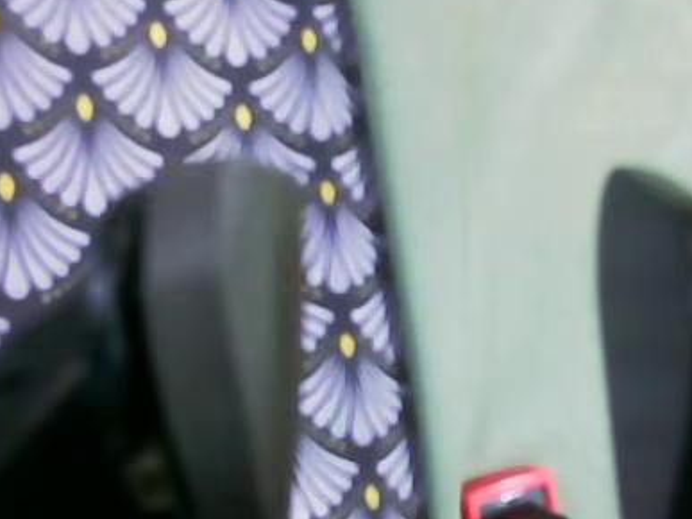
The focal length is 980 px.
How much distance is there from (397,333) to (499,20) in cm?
9.6

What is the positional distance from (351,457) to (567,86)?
12.8cm

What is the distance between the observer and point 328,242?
0.258 metres

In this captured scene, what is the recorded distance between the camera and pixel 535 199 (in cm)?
28.3

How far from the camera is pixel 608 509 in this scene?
0.277 meters

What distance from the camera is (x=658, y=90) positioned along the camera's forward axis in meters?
0.306

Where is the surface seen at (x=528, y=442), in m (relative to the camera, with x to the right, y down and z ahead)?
(0.052, 0.052, 0.271)

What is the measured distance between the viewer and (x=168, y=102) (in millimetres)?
253

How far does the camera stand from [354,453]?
255 millimetres

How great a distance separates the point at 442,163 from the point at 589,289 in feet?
0.200

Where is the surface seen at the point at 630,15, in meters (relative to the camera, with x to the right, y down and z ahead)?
(0.090, -0.077, 0.305)

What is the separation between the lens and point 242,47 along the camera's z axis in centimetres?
26.0

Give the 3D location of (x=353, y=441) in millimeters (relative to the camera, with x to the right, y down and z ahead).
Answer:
(3, 48, 255)

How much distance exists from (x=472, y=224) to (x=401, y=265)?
0.026 m

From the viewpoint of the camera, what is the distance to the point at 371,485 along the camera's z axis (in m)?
0.254

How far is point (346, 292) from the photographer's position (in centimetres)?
25.8
